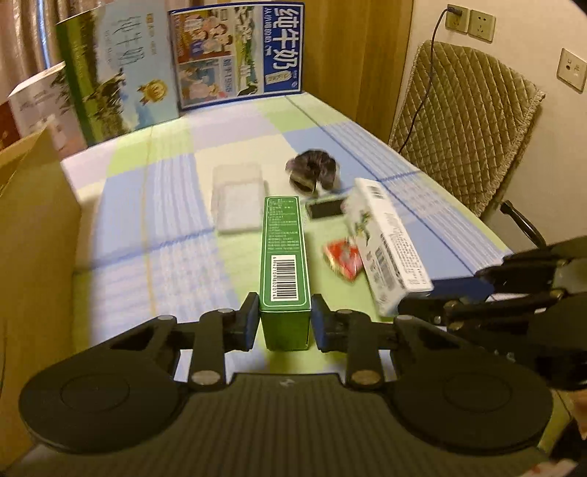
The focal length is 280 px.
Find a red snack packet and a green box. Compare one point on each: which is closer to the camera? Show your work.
Red snack packet: at (343, 257), depth: about 24.9 cm
Green box: at (284, 287), depth: about 15.3 cm
Comparison: 15.3 < 24.9
Closer: green box
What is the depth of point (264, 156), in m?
0.384
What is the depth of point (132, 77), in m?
0.384
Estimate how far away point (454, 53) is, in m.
0.546
